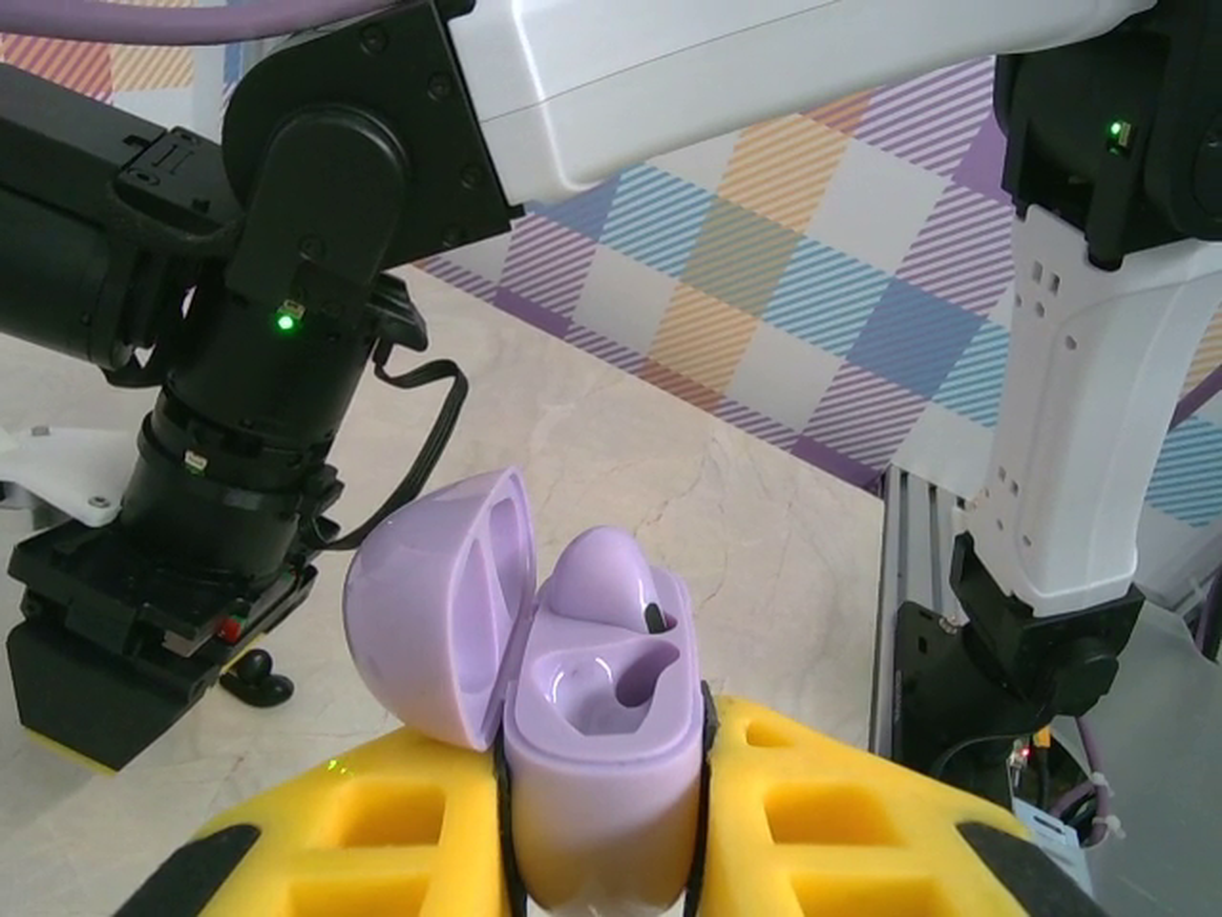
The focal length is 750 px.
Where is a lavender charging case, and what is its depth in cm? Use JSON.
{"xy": [464, 650], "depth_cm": 7.2}
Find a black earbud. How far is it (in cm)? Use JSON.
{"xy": [252, 682], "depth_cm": 33.9}
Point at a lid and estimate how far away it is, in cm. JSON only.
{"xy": [440, 587], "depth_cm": 6.9}
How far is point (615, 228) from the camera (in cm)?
73.2
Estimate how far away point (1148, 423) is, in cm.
29.6
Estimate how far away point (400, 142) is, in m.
0.186
